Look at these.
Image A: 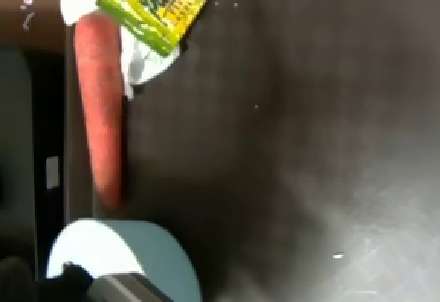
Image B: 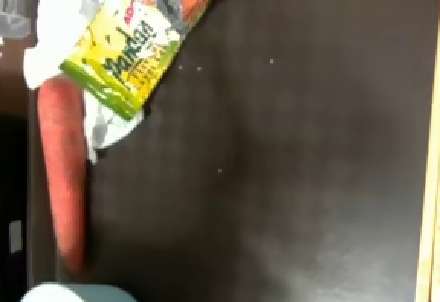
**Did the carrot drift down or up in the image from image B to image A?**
up

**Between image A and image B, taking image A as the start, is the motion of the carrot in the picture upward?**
no

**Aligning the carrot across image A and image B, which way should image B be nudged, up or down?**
up

